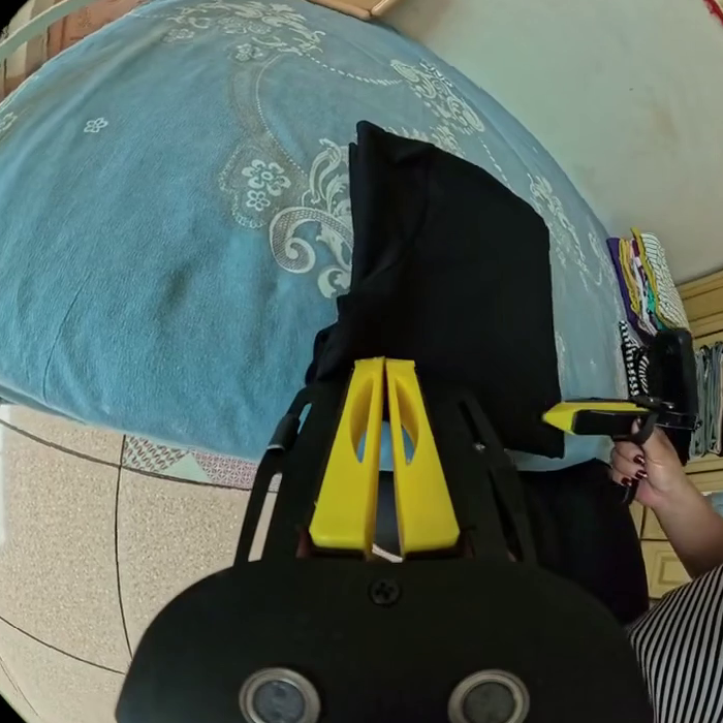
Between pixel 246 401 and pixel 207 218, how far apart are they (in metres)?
0.127

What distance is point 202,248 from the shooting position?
168mm

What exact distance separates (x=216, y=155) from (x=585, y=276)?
2.512 feet

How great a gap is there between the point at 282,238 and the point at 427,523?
0.660ft

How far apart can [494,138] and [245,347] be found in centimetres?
68.8

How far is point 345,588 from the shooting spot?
4.6 centimetres

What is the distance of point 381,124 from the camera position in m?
0.302

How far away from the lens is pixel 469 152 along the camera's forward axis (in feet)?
1.337

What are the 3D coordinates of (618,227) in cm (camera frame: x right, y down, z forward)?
(116.7, -63.8, 92.3)

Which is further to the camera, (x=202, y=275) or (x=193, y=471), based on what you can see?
(x=193, y=471)

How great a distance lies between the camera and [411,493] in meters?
0.070

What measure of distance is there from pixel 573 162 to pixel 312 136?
3.570ft

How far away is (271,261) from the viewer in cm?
18.9

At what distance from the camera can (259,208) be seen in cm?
19.3

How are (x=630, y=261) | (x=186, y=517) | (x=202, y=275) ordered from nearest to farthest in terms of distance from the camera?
(x=202, y=275), (x=186, y=517), (x=630, y=261)

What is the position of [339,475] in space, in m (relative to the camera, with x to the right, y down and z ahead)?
(-0.006, 0.031, 0.075)

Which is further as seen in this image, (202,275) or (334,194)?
(334,194)

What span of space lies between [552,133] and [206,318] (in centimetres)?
116.3

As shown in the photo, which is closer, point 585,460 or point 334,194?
point 334,194

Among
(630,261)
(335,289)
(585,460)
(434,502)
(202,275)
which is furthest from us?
(630,261)

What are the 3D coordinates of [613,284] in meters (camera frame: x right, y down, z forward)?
(0.863, -0.278, 0.748)

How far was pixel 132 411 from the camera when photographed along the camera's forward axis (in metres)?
0.138

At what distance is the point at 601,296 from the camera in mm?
611
